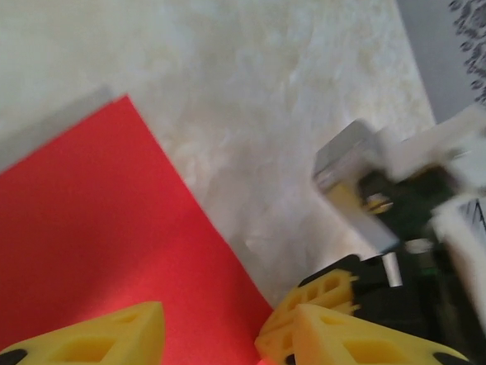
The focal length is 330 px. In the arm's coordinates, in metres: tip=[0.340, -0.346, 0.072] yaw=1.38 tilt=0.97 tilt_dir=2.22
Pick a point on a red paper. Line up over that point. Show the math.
Red paper: pixel (92, 229)
Spot straight below the gripper: (133, 303)
Gap right in the picture ≈ -0.020 m
Gap up in the picture ≈ 0.029 m
Picture right, in the arm's axes = (cos(yaw), sin(yaw)) = (cos(1.38), sin(1.38)) = (0.190, 0.982)
Picture up, in the arm's axes = (-sin(yaw), cos(yaw)) = (-0.982, 0.190)
Move = gap right * picture right + gap up * picture up = -0.020 * (0.190, 0.982) + 0.029 * (-0.982, 0.190) = (-0.032, -0.014) m
Goal = tip + move = (0.340, -0.346) + (-0.032, -0.014) = (0.308, -0.360) m
Distance to move = sqrt((-0.032)^2 + (-0.014)^2) = 0.035 m
Lined up before the move (within 0.02 m)? 0.035 >= 0.02, so no
